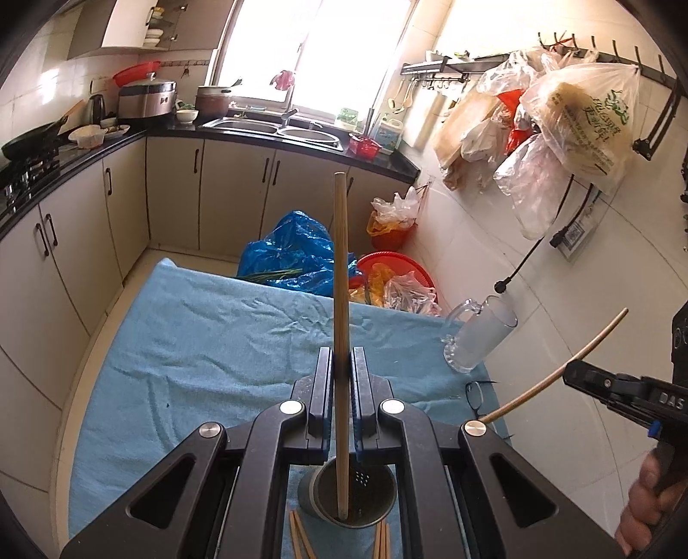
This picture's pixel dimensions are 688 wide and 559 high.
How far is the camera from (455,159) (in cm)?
79.0

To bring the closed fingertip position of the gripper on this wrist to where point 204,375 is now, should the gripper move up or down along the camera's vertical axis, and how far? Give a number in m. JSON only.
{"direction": "down", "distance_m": 0.088}

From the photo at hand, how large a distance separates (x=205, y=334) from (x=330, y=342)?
0.205 meters

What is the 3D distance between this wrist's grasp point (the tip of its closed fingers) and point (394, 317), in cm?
42.0

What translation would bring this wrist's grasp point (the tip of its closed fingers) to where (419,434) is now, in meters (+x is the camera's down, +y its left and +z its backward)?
(0.007, -0.022, 0.066)

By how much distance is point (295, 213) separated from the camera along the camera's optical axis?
833 mm

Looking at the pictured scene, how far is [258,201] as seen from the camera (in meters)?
1.256

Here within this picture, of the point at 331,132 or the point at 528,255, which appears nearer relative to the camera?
the point at 528,255

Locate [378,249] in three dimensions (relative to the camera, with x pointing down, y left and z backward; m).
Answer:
(-0.180, -0.173, -1.249)

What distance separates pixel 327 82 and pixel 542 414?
1.949 meters

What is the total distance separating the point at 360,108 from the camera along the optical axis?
1480 mm

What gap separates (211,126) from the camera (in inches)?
41.43

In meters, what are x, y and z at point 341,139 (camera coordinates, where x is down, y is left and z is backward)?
(-0.875, 0.004, -1.395)

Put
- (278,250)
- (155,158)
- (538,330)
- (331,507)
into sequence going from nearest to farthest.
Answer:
(331,507), (538,330), (278,250), (155,158)

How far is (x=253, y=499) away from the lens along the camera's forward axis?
0.138 feet

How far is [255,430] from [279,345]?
0.347 m

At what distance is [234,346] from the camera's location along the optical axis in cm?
37.0

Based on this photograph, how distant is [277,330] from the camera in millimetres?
422

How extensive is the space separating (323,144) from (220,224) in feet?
2.290

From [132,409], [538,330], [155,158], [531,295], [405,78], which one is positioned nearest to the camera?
[132,409]

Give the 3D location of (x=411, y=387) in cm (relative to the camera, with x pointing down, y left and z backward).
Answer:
(17.1, -11.8, -41.8)

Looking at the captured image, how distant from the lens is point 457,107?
79.1cm

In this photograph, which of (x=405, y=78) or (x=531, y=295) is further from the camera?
(x=405, y=78)

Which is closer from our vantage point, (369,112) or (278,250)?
(278,250)

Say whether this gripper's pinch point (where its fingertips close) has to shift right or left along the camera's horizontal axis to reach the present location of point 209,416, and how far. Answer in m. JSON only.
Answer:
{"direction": "left", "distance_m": 0.170}

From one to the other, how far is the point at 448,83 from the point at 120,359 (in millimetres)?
1534

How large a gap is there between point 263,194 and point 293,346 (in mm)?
1047
